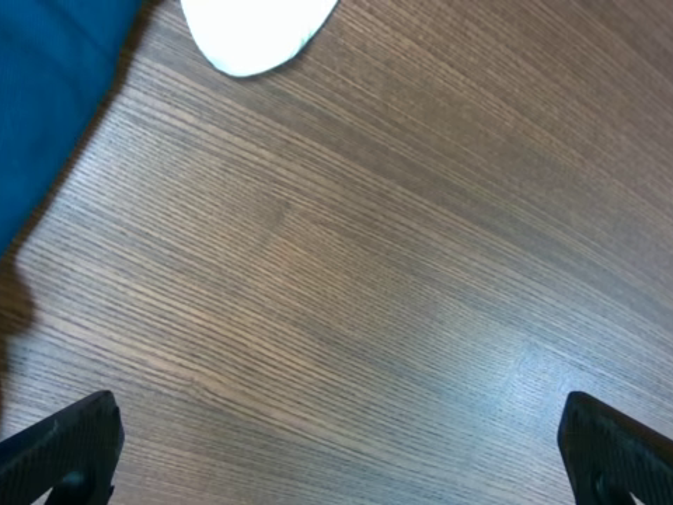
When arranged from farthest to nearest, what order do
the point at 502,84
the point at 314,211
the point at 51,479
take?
the point at 502,84
the point at 314,211
the point at 51,479

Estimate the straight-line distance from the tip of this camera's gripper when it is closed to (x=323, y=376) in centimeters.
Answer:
13.9

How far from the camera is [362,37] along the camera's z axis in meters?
0.222

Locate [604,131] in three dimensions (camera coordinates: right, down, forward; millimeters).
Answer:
(161, -73, 268)

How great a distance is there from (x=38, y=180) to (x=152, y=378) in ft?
0.315

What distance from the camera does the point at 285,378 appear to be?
0.226 meters

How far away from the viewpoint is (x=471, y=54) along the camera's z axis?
0.239 m

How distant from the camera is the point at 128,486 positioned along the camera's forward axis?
8.24 inches

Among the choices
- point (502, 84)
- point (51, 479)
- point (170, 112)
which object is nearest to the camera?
point (51, 479)

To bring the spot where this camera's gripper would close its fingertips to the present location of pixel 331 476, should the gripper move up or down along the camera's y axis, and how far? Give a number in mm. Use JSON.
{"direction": "down", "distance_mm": 83}

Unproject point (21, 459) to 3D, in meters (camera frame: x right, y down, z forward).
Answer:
(-0.047, 0.031, 0.067)

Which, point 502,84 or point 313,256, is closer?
point 313,256

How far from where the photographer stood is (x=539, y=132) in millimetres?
255

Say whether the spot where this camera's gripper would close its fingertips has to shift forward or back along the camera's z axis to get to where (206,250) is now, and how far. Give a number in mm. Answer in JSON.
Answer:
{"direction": "forward", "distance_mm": 115}

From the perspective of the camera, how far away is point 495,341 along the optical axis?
25.9 centimetres

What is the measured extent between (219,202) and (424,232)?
0.345ft

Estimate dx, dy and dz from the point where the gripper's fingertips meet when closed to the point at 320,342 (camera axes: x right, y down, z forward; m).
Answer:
(-0.009, 0.011, 0.134)

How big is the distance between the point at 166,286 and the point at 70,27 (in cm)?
10.7

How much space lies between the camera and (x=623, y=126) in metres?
0.272

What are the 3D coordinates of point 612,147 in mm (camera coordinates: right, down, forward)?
(167, -63, 270)

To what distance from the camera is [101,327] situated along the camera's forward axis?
0.657 ft

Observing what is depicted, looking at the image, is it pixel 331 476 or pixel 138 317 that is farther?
pixel 331 476

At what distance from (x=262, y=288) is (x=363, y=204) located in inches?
2.56

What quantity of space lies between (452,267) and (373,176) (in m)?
0.066

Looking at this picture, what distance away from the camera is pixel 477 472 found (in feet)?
0.865

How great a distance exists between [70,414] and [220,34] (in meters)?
0.166
